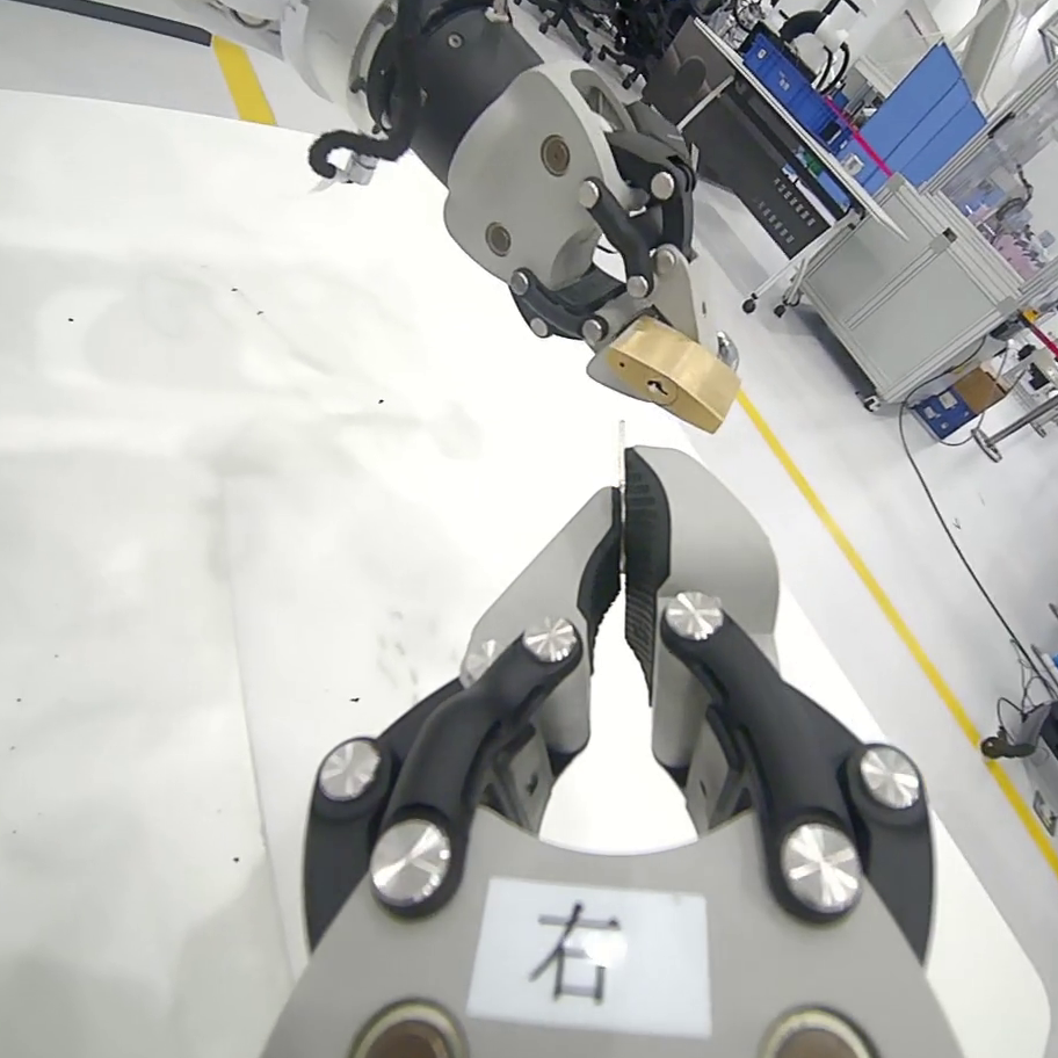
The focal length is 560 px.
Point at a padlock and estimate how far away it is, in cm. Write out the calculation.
Pixel: (668, 377)
Endpoints: (613, 340), (732, 403)
Size in the image = √((732 − 613)² + (403 − 340)²) = 135 px
True size ≈ 4.7 cm
Distance = focal length × true size ÷ size in the image = 560 × 4.7 ÷ 135 = 19.5 cm
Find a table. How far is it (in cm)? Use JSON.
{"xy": [84, 506], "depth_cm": 25.7}
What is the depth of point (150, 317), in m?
0.325
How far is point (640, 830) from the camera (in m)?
0.322
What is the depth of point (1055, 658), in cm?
240.8
